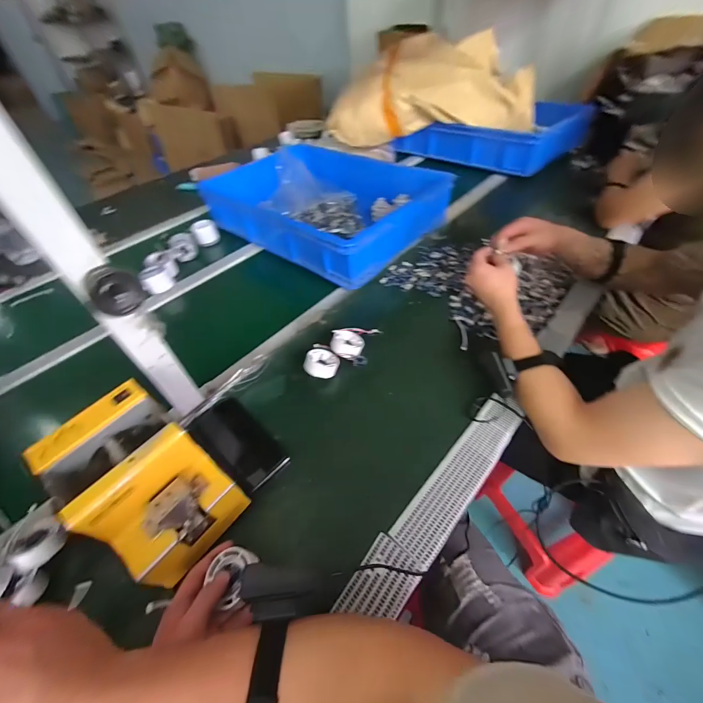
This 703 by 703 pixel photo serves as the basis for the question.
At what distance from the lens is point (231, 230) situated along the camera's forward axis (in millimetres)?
925

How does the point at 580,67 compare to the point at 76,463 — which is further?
the point at 580,67

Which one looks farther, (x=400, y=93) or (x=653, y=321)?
(x=400, y=93)

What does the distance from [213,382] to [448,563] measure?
516mm

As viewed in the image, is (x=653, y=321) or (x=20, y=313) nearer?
(x=653, y=321)

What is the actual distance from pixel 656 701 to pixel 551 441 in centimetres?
90.0

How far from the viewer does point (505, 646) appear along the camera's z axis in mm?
442

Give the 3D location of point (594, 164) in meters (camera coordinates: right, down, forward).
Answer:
(0.845, -0.649, 1.107)

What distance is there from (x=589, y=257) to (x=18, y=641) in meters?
0.896

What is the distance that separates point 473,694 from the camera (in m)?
0.202

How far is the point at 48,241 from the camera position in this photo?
303mm

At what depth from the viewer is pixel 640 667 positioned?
2.599ft

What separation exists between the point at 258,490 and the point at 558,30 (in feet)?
6.656

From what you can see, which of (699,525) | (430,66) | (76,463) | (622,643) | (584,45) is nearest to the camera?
(76,463)

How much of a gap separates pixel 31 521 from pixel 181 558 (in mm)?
216

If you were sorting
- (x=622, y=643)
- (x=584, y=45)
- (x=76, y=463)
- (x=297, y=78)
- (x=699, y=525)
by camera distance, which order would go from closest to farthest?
(x=76, y=463), (x=699, y=525), (x=622, y=643), (x=584, y=45), (x=297, y=78)

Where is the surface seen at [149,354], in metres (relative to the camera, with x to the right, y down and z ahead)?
(-0.271, 0.004, 0.427)

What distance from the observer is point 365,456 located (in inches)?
21.88

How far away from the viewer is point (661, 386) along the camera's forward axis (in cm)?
35.3

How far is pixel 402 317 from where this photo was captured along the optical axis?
654 millimetres

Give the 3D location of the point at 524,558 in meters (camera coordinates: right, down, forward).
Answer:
(0.512, 0.613, 0.943)

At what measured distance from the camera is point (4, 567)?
14.43 inches

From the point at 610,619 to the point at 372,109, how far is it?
5.460 ft
